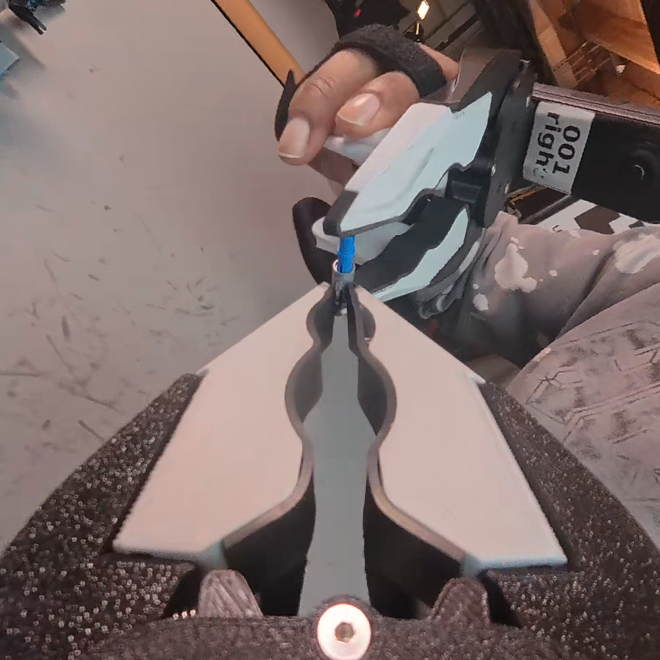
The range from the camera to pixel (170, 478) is 2.9 in.
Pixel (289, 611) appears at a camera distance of 7.1 in.
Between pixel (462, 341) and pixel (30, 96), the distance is 14.5 in.
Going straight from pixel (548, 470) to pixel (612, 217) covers 30.9 in.
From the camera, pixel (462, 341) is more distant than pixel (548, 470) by 14.5 in.
